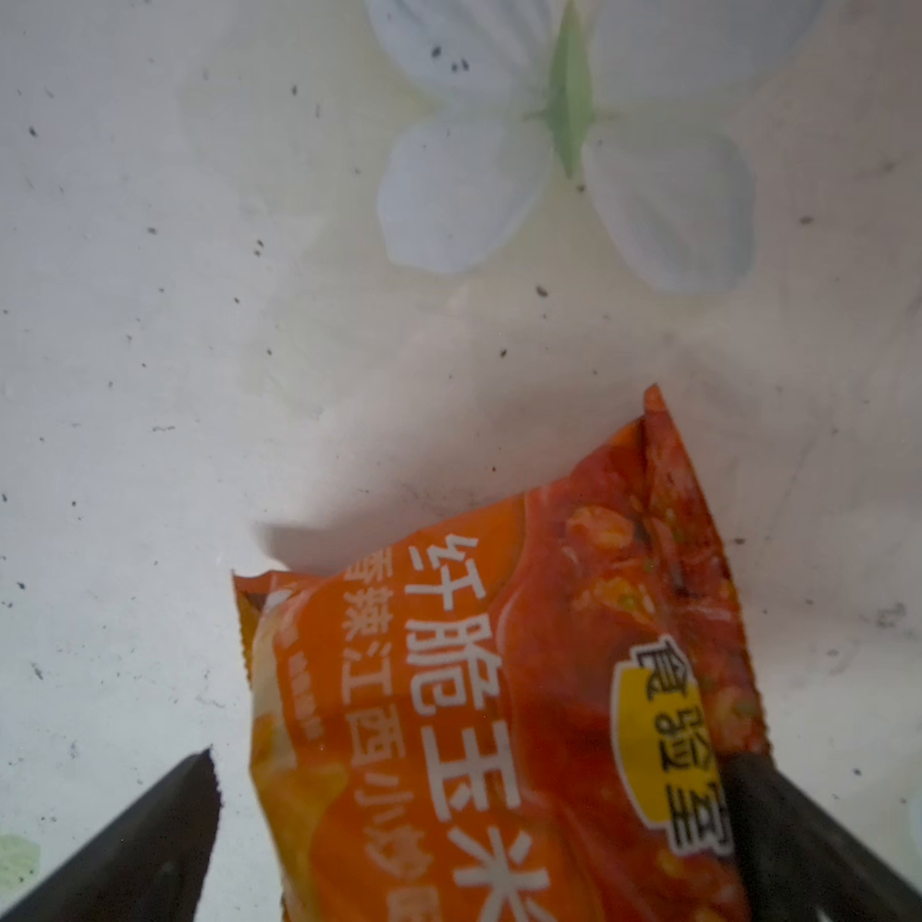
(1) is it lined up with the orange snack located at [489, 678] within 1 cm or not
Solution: no
